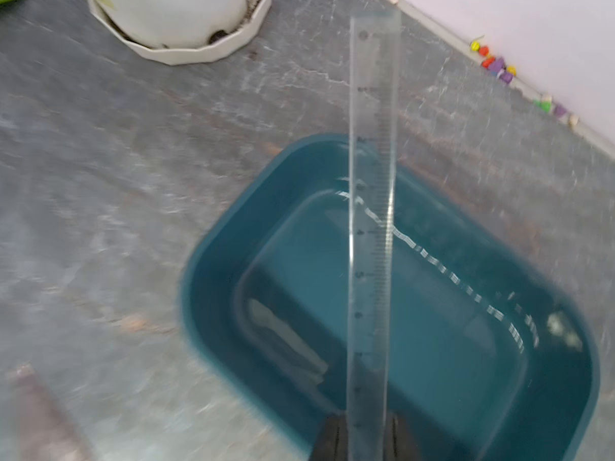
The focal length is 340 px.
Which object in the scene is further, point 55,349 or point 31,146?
point 31,146

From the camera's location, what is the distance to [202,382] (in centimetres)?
25.8

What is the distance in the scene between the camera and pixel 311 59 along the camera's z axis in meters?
0.327

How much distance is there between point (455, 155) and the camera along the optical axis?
0.295m

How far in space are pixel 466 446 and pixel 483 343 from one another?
70mm

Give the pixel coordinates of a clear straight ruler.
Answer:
(371,210)

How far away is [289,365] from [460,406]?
0.423ft

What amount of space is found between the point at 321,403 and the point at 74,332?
186 millimetres

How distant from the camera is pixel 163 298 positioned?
0.277 meters

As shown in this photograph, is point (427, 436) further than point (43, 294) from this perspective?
No

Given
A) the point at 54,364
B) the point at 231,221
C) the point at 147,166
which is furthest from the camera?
the point at 147,166

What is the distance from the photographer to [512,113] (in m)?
0.304

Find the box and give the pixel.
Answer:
(208, 325)

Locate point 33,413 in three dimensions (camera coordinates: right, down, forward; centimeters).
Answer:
(-18.5, 11.8, 26.1)

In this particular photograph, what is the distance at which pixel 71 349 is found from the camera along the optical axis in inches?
10.70

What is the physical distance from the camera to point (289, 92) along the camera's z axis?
1.047ft

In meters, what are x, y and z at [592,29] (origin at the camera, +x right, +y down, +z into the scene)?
(0.232, -0.153, 0.250)

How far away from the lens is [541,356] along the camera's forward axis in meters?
0.236

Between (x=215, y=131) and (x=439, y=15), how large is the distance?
0.840 ft
